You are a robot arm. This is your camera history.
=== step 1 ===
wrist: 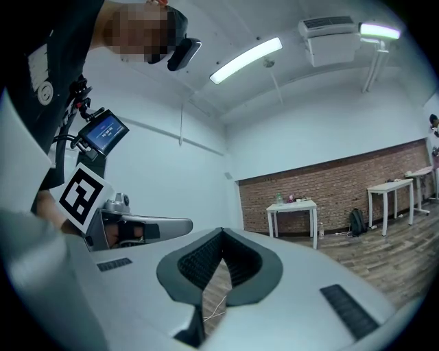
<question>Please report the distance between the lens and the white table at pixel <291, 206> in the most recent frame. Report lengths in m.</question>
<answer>1.51</answer>
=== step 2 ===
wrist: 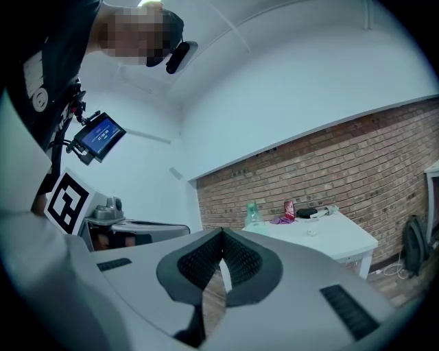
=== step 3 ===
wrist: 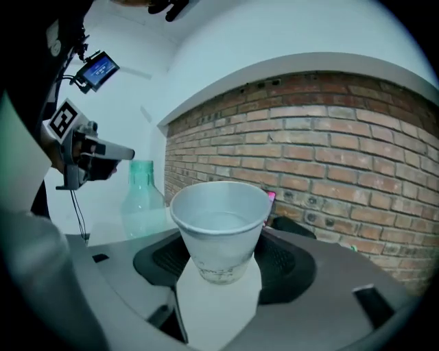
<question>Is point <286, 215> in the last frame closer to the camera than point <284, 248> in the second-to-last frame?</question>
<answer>No.</answer>
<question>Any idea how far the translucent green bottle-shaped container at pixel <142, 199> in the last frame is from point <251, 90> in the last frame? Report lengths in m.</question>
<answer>0.67</answer>
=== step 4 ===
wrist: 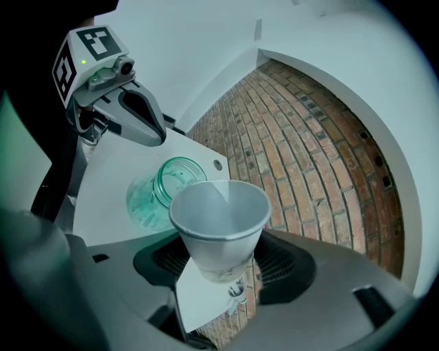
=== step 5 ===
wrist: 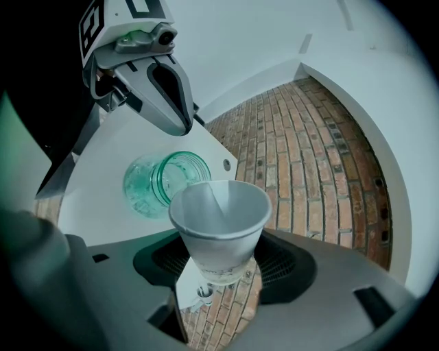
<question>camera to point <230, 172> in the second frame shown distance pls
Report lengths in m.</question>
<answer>1.26</answer>
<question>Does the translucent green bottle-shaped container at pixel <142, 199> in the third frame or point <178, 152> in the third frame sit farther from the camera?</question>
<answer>point <178, 152> in the third frame</answer>
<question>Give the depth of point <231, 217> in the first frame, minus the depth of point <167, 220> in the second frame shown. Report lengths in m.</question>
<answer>1.21</answer>
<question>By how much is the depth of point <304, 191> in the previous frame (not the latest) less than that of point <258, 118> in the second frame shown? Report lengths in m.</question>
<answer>0.59</answer>
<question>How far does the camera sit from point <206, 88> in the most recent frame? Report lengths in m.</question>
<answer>1.05</answer>
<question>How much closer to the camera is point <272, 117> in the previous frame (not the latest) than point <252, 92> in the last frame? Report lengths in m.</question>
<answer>0.41</answer>
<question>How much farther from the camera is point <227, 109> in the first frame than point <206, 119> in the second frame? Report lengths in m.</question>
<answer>1.07</answer>
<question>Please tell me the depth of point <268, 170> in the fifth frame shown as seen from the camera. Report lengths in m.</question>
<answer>0.49</answer>
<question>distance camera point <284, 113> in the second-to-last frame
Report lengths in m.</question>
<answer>0.46</answer>
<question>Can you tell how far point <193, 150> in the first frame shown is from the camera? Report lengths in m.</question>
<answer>1.95</answer>
